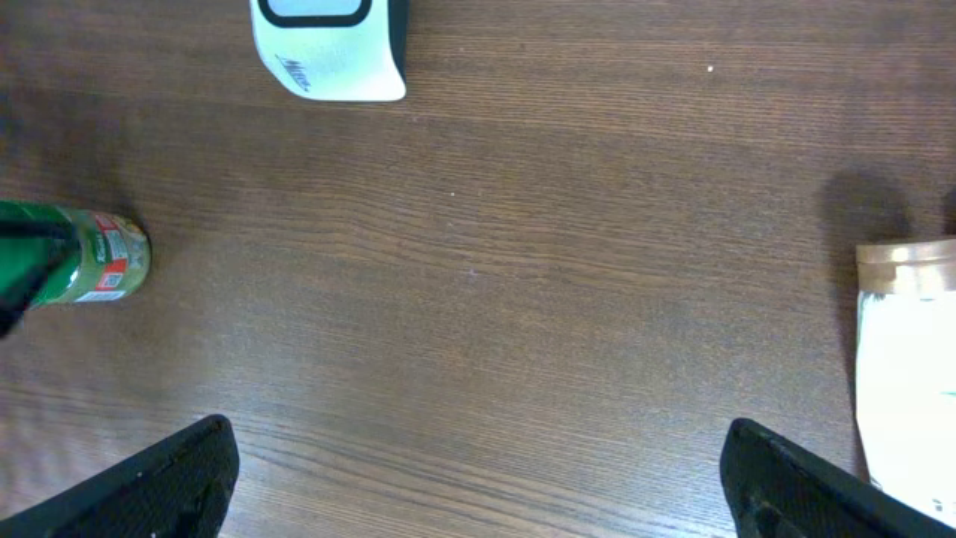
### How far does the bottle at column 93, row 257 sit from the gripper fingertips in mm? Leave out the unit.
353

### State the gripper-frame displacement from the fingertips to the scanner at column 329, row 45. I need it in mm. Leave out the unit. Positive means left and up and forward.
91, 72, 255

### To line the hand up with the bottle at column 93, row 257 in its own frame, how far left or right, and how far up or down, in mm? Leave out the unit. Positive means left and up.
262, -59

